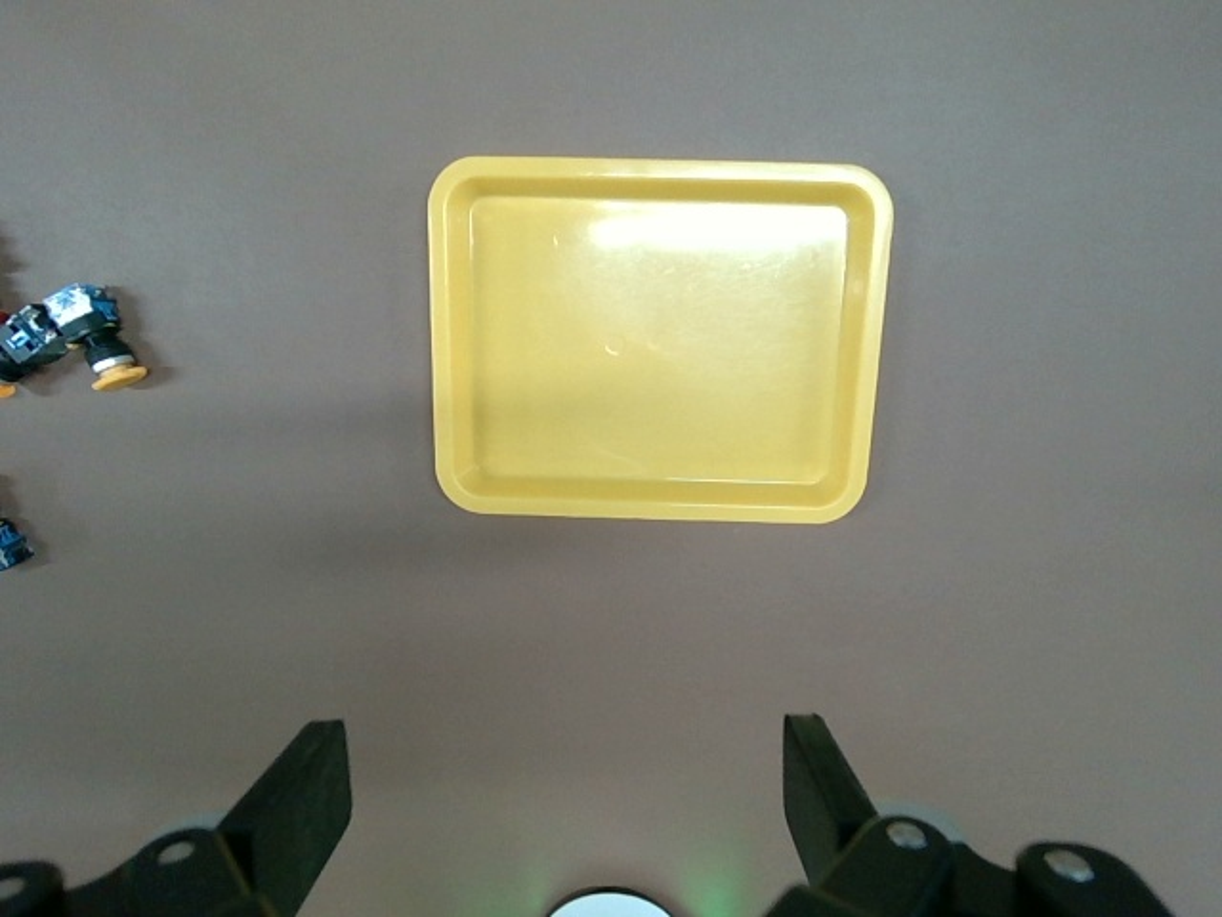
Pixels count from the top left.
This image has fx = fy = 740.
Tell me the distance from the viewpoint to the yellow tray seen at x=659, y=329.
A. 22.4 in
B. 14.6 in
A. 22.4 in
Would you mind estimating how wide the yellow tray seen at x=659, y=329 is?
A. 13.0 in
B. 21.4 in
A. 13.0 in
